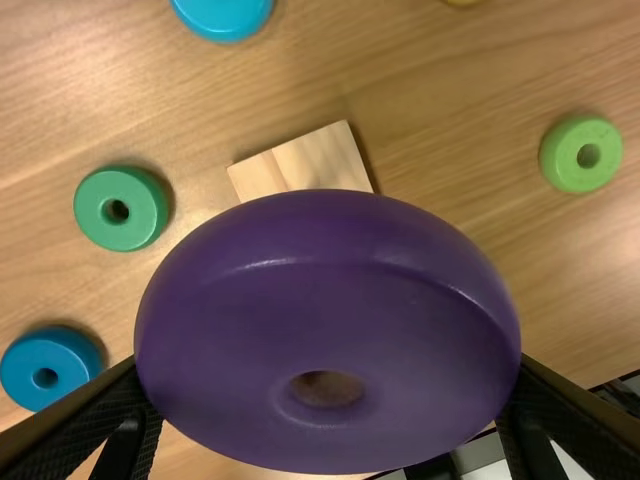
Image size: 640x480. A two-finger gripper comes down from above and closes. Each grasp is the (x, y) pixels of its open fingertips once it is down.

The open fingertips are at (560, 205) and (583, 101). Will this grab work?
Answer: Yes

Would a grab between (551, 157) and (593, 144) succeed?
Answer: No

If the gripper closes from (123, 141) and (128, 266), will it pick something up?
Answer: Yes

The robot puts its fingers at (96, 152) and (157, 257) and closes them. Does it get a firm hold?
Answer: Yes

